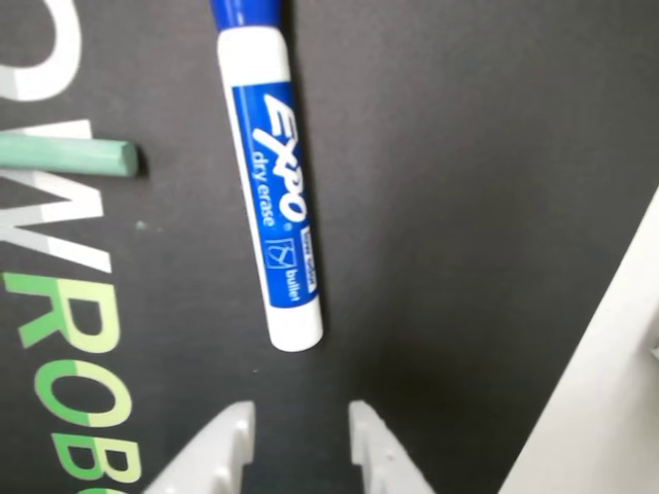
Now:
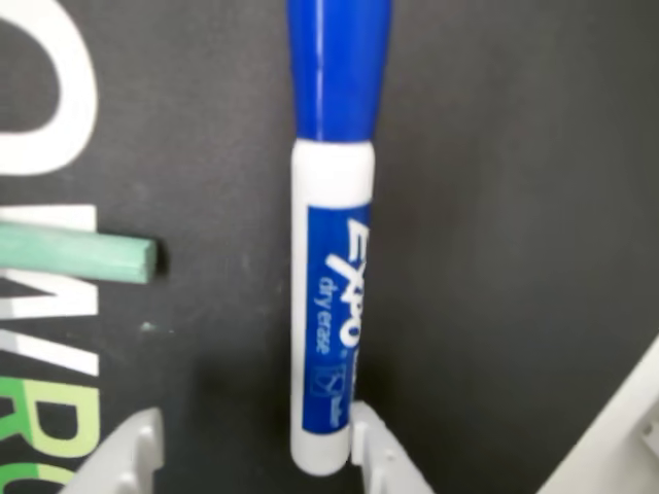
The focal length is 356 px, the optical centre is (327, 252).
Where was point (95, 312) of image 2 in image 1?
[101, 214]
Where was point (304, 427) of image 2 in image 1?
[271, 302]
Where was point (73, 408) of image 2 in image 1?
[96, 304]
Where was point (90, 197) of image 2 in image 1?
[82, 112]
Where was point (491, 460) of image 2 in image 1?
[478, 365]
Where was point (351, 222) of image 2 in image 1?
[268, 98]
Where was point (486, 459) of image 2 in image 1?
[472, 364]
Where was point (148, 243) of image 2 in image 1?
[126, 143]
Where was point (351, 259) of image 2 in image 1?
[275, 134]
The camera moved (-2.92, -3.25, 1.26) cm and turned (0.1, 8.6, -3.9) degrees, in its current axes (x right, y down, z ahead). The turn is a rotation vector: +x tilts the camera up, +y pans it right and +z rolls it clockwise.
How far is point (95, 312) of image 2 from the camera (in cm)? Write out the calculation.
Match in image 1: (101, 214)
Lens distortion: small
Without the rotation = (101, 214) rotated by (-0.1, -8.6, 3.9) degrees = (21, 191)
Disparity in y = 191 − 312 = -121 px
Pixels from centre = 191 − 252 = -61 px
Depth = (focal length × move down − pixels from centre × move ahead) ÷ disparity = (356 × (-3.25) − (-61) × 1.26) ÷ (-121) = (-1157 − (-76.86)) ÷ (-121) = -1080.14 ÷ (-121) = 8.9 cm
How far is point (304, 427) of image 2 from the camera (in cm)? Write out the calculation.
Match in image 1: (271, 302)
Lens distortion: small
Without the rotation = (271, 302) rotated by (-0.1, -8.6, 3.9) degrees = (211, 299)
Disparity in y = 299 − 427 = -128 px
Pixels from centre = 299 − 252 = 47 px
Depth = (focal length × move down − pixels from centre × move ahead) ÷ disparity = (356 × (-3.25) − 47 × 1.26) ÷ (-128) = (-1157 − 59.22) ÷ (-128) = -1216.22 ÷ (-128) = 9.5 cm
